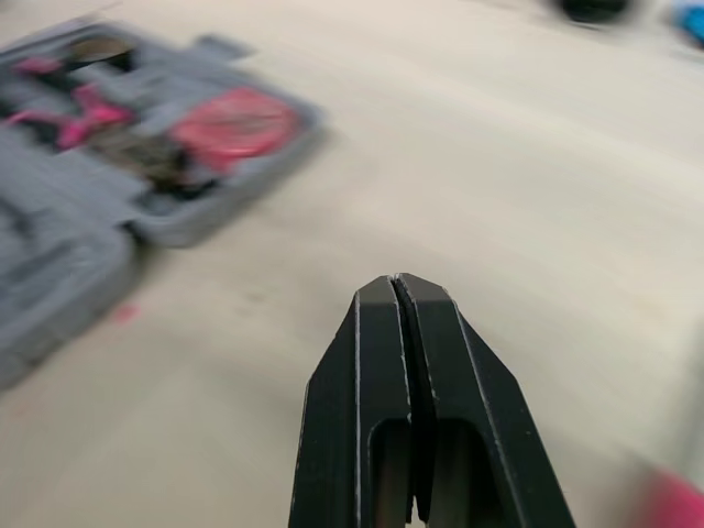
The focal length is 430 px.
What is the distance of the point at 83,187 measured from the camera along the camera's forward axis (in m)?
0.21

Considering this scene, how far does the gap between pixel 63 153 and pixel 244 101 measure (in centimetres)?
10.5

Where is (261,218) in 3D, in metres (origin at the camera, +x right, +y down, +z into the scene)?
(-0.046, -0.024, 0.220)

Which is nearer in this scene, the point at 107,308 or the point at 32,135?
the point at 107,308

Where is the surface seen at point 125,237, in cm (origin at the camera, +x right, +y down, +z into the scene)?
(-10.1, -1.2, 19.3)

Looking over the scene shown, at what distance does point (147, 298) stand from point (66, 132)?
0.421 ft

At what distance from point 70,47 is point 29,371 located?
25.7 centimetres

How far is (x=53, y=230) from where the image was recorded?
0.629ft

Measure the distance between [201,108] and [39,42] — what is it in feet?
0.50

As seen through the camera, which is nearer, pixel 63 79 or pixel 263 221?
pixel 263 221

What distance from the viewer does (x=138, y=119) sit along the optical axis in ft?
0.82

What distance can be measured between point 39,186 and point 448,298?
0.722 ft

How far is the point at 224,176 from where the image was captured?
0.722ft

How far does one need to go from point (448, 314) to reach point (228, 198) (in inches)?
6.50

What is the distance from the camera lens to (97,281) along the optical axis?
0.573 feet

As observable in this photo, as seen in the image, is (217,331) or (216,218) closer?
(217,331)

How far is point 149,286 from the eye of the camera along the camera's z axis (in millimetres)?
184

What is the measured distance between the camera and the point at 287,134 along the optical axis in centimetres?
25.2

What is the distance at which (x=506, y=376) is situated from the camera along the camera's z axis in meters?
0.07

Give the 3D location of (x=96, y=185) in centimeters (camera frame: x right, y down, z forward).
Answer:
(-12.6, -3.9, 21.2)

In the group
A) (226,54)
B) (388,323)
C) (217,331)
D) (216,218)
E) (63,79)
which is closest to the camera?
(388,323)

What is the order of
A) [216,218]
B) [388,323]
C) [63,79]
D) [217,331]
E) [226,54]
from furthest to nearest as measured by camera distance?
1. [226,54]
2. [63,79]
3. [216,218]
4. [217,331]
5. [388,323]

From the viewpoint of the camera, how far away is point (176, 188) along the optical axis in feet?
0.69
